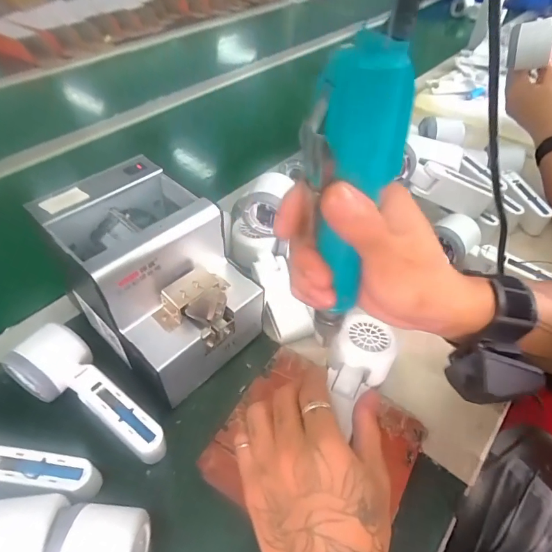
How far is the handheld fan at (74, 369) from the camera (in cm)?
33.6
